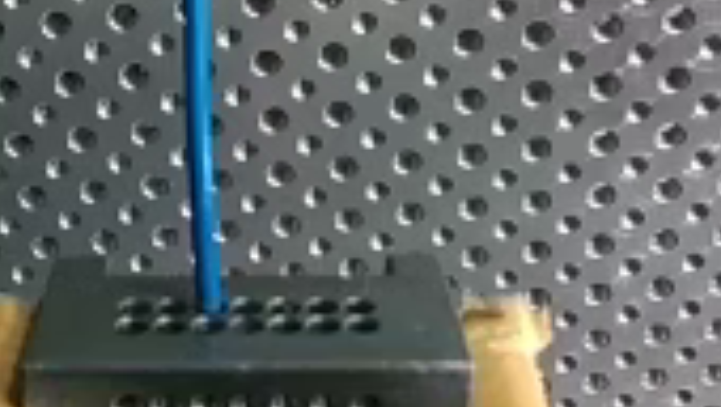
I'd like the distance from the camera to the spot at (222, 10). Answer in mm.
367 mm

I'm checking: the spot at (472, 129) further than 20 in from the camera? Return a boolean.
false

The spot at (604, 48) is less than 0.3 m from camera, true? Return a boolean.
false

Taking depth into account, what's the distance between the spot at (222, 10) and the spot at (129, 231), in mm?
85 mm

